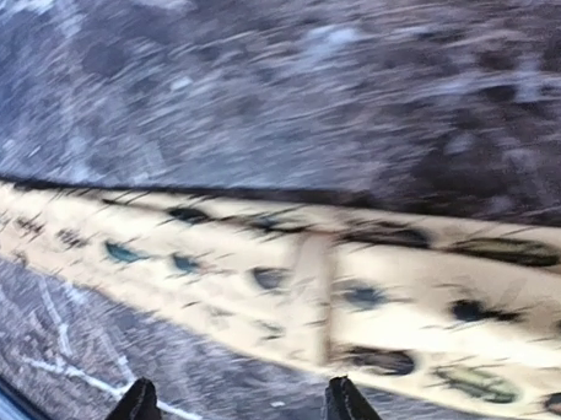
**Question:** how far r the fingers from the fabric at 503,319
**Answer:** The gap is 2.9 in.

